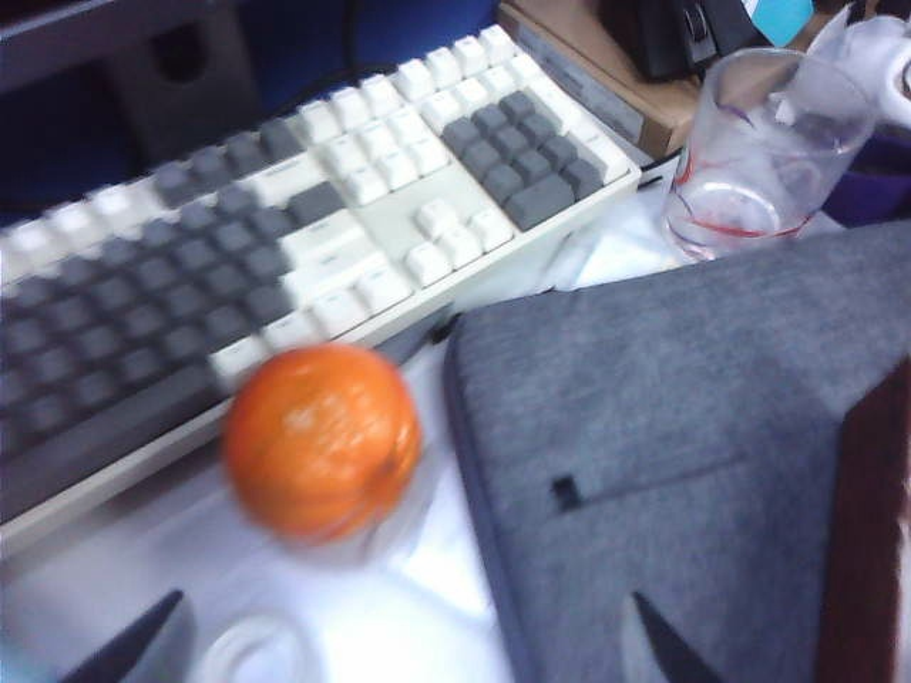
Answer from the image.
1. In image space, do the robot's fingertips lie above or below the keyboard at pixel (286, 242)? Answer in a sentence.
In the photo, the robot's fingertips are below the keyboard at pixel (286, 242).
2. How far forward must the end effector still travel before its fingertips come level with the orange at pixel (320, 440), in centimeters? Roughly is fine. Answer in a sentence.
The approach-axis offset between the TCP and the orange at pixel (320, 440) is 12 cm.
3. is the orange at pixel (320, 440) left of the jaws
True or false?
true
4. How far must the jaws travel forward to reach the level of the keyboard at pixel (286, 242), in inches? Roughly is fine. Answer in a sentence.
Only counting the approach direction, the keyboard at pixel (286, 242) is forward of the fingertip plane by 9 in.
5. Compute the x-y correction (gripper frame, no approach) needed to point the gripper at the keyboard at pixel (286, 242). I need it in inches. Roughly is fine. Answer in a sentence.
To line the gripper up with the keyboard at pixel (286, 242) in its own frame, it should move 3 in to the left and 1 in down.
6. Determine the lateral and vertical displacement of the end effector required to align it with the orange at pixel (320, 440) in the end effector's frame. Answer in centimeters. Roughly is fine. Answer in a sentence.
The in-plane displacement from the gripper axis to the orange at pixel (320, 440) amounts to 4 cm to the left and 6 cm down.
